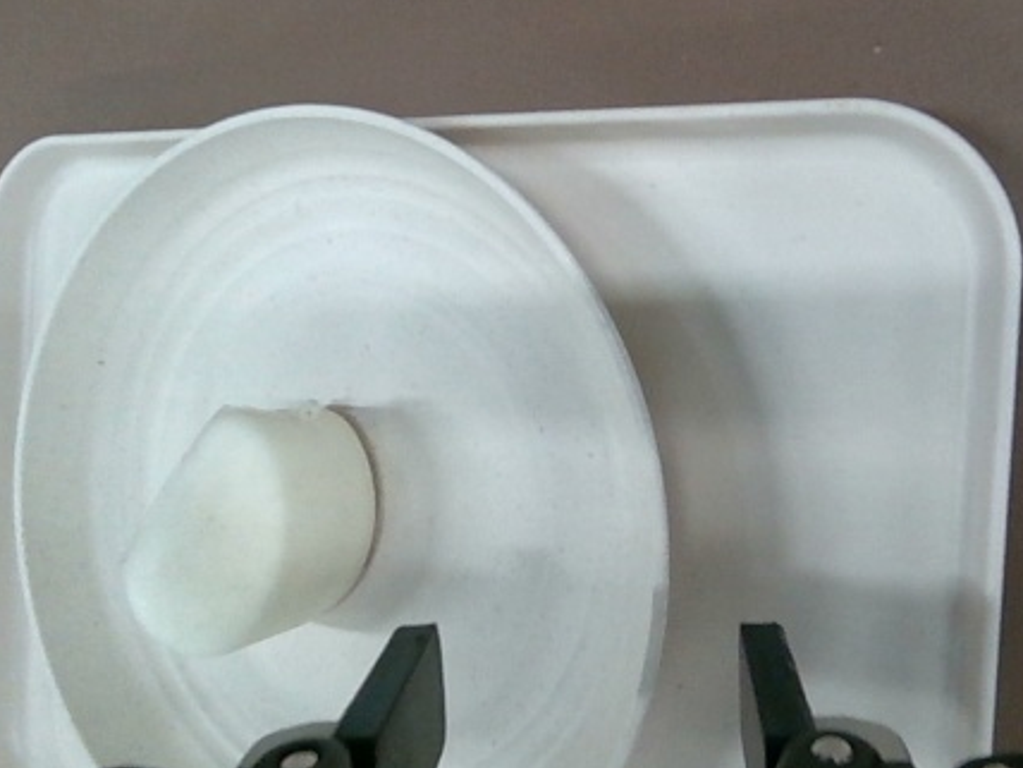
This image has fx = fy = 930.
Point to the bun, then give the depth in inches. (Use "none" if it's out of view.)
(259, 534), 8.2 inches
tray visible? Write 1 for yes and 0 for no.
1
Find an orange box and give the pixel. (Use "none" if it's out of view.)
none
